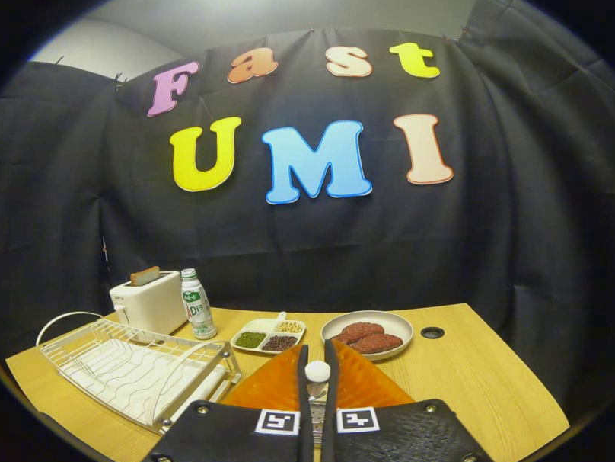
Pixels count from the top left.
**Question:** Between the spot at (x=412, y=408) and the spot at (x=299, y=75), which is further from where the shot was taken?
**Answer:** The spot at (x=299, y=75) is deeper.

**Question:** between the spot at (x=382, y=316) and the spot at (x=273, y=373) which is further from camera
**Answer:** I think the spot at (x=382, y=316).

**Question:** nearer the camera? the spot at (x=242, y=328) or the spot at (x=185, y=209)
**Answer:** Closer: the spot at (x=242, y=328)

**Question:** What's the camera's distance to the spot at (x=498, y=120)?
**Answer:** Maybe 23.0 inches.

